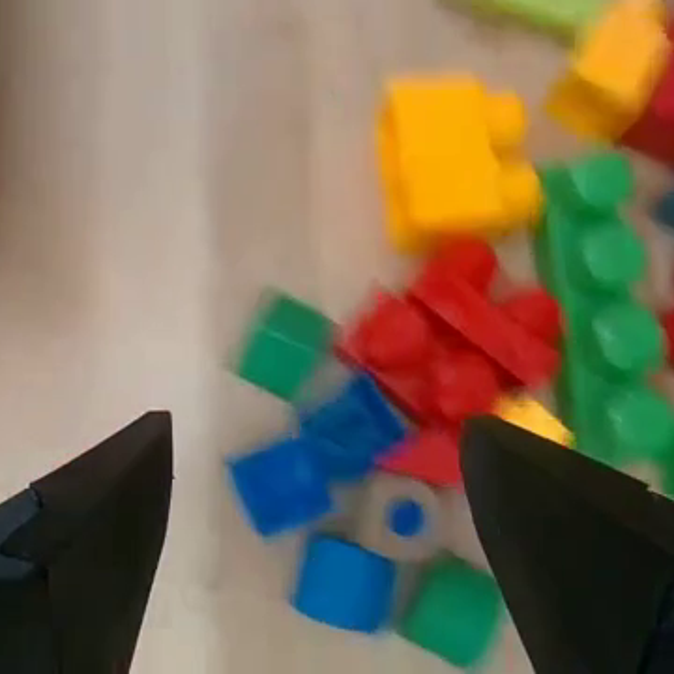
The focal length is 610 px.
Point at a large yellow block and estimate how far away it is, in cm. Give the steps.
Position in the image: (459, 178)
Edges: (447, 76), (468, 232)
Span in pixels = √((468 - 447)² + (232 - 76)²) = 157 px
Real span ≈ 6.6 cm
Distance from the camera = focal length · real span / span in pixels = 610 · 6.6 / 157 = 25.6 cm
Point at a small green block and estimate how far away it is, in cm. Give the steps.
Position in the image: (452, 618)
Edges: (417, 592), (496, 631)
Span in pixels = √((496 - 417)² + (631 - 592)²) = 88 px
Real span ≈ 3.1 cm
Distance from the camera = focal length · real span / span in pixels = 610 · 3.1 / 88 = 21.5 cm
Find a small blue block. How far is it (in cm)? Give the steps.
Position in the image: (343, 598)
Edges: (299, 572), (391, 598)
Span in pixels = √((391 - 299)² + (598 - 572)²) = 96 px
Real span ≈ 3.5 cm
Distance from the camera = focal length · real span / span in pixels = 610 · 3.5 / 96 = 22.2 cm
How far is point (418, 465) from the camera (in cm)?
22.2
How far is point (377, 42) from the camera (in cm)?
28.2
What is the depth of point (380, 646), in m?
0.237
